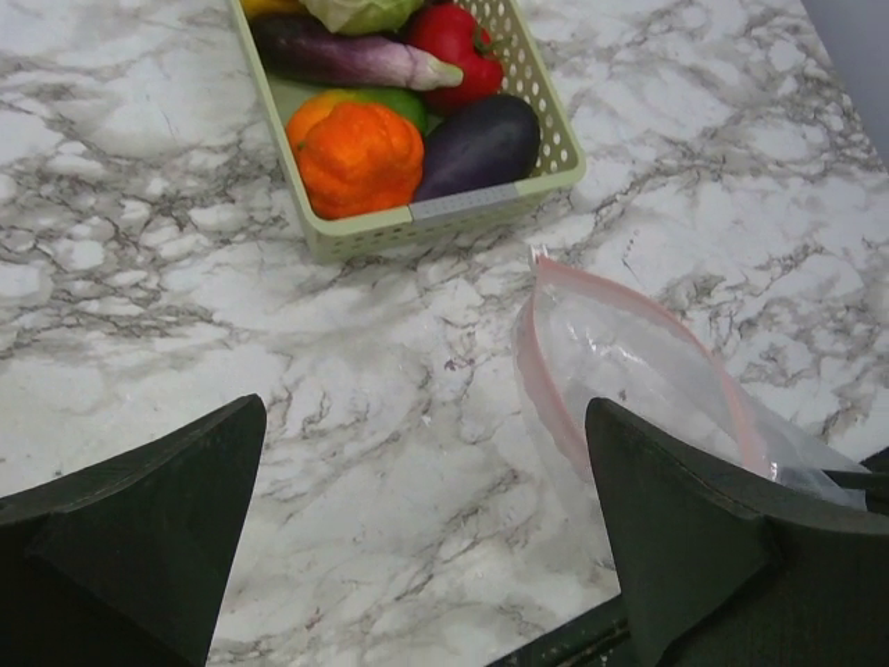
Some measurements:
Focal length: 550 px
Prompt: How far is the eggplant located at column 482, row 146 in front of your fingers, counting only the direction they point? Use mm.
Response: 278 mm.

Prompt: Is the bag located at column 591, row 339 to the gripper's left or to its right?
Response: Right.

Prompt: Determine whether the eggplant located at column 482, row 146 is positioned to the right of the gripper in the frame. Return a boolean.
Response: True

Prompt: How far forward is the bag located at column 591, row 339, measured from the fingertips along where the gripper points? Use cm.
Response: 21.3 cm.

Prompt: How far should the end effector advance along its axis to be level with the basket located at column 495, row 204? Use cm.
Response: 23.0 cm.

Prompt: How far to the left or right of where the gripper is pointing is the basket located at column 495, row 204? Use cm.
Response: 3.9 cm to the right.

